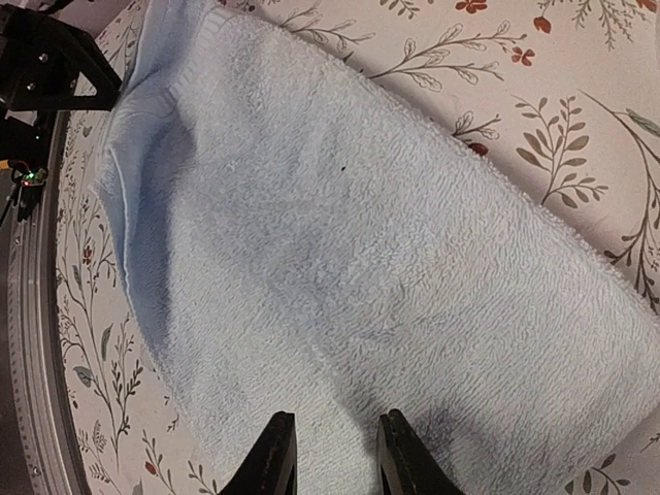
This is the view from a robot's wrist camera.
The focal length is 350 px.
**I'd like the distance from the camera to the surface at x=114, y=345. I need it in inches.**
7.7in.

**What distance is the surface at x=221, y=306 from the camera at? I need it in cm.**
14.2cm.

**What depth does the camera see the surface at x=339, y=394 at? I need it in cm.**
11.4cm.

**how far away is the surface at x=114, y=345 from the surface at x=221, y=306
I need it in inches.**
4.6in.

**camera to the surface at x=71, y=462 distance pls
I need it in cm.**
21.2cm.

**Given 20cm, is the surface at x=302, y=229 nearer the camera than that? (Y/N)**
Y.

